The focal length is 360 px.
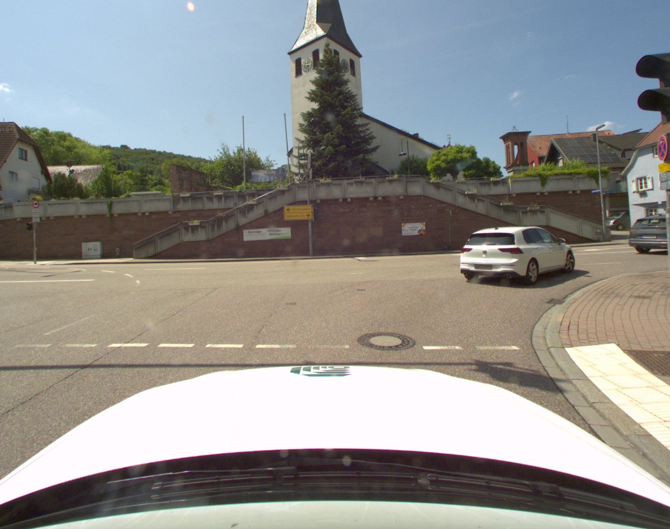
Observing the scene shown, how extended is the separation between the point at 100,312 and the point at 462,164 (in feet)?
102

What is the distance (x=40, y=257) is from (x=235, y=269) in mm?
23085

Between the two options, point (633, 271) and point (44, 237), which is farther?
point (44, 237)

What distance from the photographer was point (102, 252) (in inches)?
1121

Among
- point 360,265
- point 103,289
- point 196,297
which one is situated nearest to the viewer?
point 196,297

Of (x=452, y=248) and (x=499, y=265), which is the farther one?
(x=452, y=248)

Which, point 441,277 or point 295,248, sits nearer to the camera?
point 441,277

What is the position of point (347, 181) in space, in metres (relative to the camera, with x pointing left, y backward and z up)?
(-0.86, -25.66, 5.95)

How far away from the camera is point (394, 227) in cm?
2665

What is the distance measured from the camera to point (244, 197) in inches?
1127

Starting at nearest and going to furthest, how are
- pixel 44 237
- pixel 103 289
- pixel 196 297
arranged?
pixel 196 297 < pixel 103 289 < pixel 44 237

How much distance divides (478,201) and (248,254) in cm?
1707

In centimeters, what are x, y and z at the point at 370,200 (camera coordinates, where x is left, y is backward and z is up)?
(-251, -2630, 465)

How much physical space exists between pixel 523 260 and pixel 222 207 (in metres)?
24.2

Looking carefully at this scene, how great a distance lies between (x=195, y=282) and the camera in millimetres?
11612

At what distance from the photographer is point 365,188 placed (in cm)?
2569

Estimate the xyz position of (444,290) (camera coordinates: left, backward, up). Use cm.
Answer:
(-257, -888, -58)

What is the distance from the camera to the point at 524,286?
9.07 meters

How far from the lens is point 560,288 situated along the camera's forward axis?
881cm

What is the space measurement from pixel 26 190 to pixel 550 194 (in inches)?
1976

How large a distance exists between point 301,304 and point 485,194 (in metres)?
25.8

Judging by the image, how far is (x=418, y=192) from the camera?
1038 inches

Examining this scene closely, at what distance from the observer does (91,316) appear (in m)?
6.75
